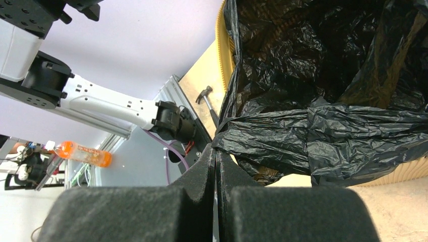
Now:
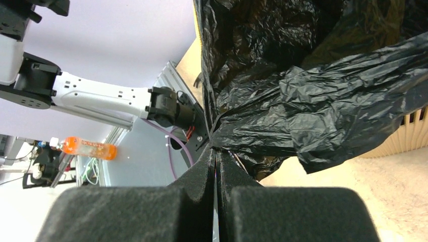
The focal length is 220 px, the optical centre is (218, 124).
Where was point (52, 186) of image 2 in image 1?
[37, 189]
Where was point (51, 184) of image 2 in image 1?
[36, 187]
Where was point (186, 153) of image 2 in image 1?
[185, 165]
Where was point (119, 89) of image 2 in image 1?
[128, 99]
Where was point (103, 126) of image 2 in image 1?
[99, 133]
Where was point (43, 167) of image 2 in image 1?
[30, 169]
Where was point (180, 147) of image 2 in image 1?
[179, 160]
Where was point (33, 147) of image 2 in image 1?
[24, 148]
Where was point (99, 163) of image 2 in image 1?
[91, 169]
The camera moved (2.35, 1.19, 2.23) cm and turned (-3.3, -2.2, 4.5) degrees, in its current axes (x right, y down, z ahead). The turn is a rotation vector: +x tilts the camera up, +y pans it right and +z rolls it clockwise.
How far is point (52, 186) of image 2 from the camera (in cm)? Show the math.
Match in image 1: (37, 189)
Lens distortion: small
Without the rotation = (37, 189) rotated by (3.3, 2.2, -4.5) degrees = (58, 187)
Shift in x = 58 - 52 = 6 px, too small to triangulate
Depth by eye: about 141.9 cm
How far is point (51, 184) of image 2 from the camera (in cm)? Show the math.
Match in image 1: (36, 187)
Lens distortion: small
Without the rotation = (36, 187) rotated by (3.3, 2.2, -4.5) degrees = (57, 185)
Shift in x = 57 - 51 = 6 px, too small to triangulate
Depth by eye: about 141.5 cm
